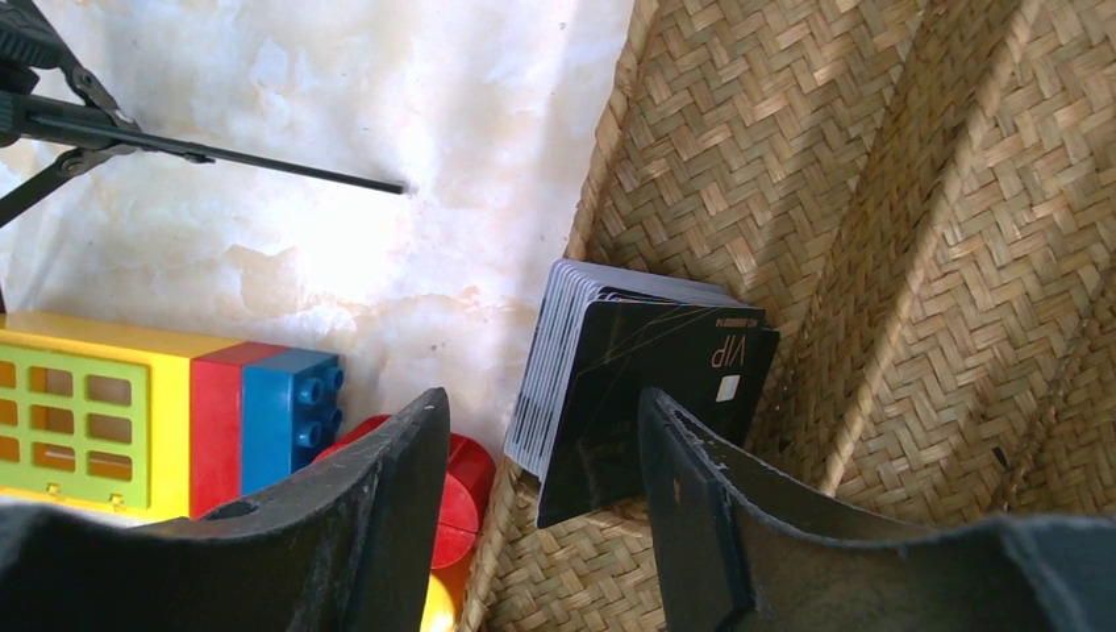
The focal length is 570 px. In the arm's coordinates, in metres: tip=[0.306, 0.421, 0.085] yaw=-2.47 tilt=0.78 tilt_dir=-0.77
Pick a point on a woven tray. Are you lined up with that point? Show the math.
Woven tray: at (854, 157)
Where the gripper would land if it went straight down: (543, 398)
Offset right in the picture ≈ 0.097 m
Offset up in the picture ≈ 0.072 m
Picture right, in the arm's axes = (cos(yaw), sin(yaw)) = (cos(-2.47), sin(-2.47)) = (-0.783, -0.622)
Picture up, in the arm's axes = (-sin(yaw), cos(yaw)) = (0.622, -0.783)
Move = offset right × picture right + offset up × picture up = 0.097 × (-0.783, -0.622) + 0.072 × (0.622, -0.783) = (-0.031, -0.117) m
Goal = tip + move = (0.306, 0.421) + (-0.031, -0.117) = (0.275, 0.304) m
Distance to move = √((-0.031)² + (-0.117)²) = 0.121 m
Lined up (within 0.02 m)? 0.121 ≥ 0.02, so no
